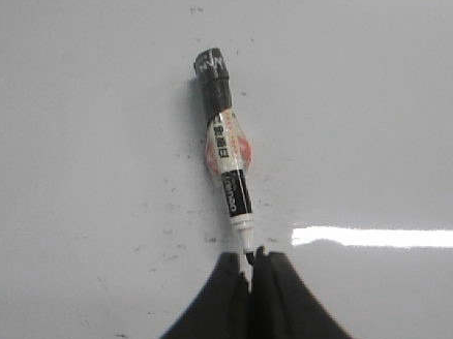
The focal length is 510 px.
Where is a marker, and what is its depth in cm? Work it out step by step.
Location: (228, 145)
Edge pixels: (214, 49), (240, 243)
Span in the image = √((240 - 214)² + (243 - 49)²) = 196 px
Physical span ≈ 12.4 cm
Depth = focal length × physical span / span in the image = 510 × 12.4 / 196 = 32.3 cm
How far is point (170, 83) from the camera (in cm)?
34.9
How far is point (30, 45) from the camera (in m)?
0.353
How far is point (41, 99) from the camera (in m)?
0.347
